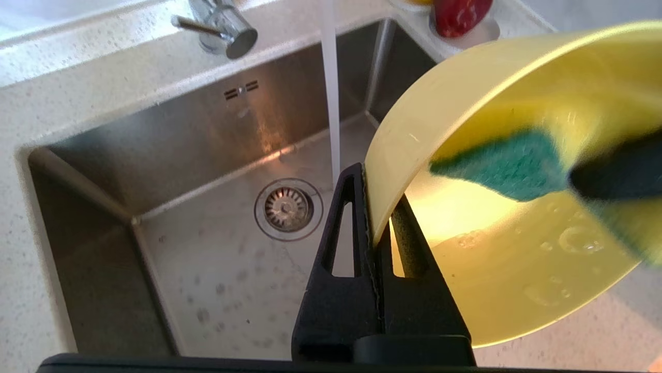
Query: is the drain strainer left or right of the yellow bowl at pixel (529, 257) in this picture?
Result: Left.
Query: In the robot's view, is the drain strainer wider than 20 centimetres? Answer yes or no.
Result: No.
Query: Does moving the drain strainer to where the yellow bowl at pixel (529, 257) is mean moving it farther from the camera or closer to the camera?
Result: Closer.
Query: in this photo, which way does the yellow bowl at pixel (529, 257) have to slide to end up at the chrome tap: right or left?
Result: Left.
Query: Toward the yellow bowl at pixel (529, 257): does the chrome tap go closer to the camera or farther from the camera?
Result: Closer.
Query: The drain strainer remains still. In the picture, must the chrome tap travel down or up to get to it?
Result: Down.
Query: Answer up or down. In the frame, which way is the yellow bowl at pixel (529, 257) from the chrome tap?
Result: Down.
